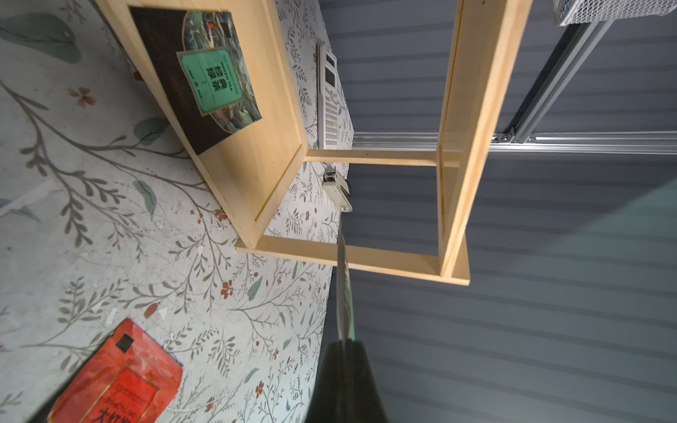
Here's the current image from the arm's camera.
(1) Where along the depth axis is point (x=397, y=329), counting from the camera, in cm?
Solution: about 60.0 centimeters
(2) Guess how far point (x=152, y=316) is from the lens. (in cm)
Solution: about 18.6 centimeters
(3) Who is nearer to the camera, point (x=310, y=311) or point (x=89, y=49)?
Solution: point (x=89, y=49)
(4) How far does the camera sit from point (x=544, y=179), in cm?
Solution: about 64.4 centimeters
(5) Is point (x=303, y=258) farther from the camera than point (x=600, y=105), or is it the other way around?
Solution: point (x=600, y=105)
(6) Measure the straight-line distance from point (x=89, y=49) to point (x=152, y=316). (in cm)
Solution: about 16.5 centimeters
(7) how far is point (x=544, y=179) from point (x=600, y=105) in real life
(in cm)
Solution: about 17.9 centimeters
